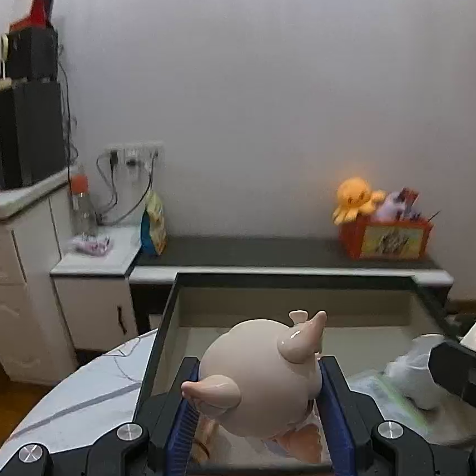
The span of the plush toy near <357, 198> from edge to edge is 14 cm.
